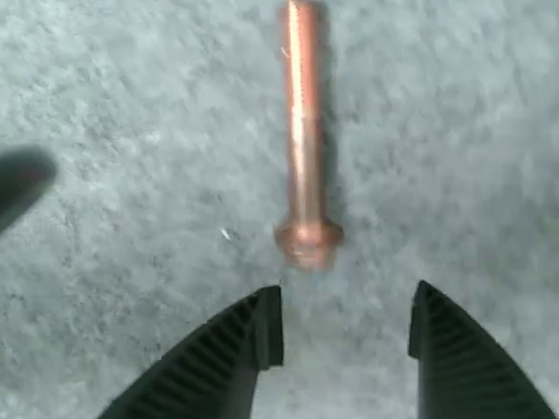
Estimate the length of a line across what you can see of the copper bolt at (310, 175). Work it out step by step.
True size ≈ 7.7 cm
Endpoints: (307, 268), (317, 6)
Size in the image = √((317 - 307)² + (268 - 6)²) = 262 px
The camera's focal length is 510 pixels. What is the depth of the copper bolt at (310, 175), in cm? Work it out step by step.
Distance from the camera = focal length × true size / size in the image = 510 × 7.7 / 262 = 15.0 cm
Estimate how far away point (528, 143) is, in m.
0.149
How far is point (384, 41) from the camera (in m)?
0.138
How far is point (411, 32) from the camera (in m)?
0.137
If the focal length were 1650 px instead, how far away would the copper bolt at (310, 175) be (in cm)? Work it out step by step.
Distance from the camera = focal length × true size / size in the image = 1650 × 7.7 / 262 = 48.5 cm
